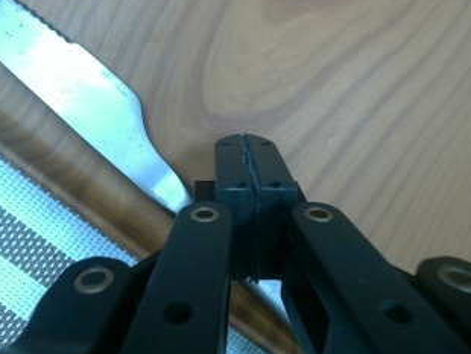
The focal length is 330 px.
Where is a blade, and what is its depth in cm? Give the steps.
Location: (63, 73)
Edge pixels: (52, 107), (95, 60)
Size in the image = sqrt((95 - 52)^2 + (107 - 60)^2) = 64 px
Actual size ≈ 2.0 cm
Distance from the camera = focal length * actual size / size in the image = 330 * 2.0 / 64 = 10.3 cm
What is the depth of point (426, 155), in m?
0.124
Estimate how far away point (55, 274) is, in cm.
10.2
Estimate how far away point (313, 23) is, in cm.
11.8
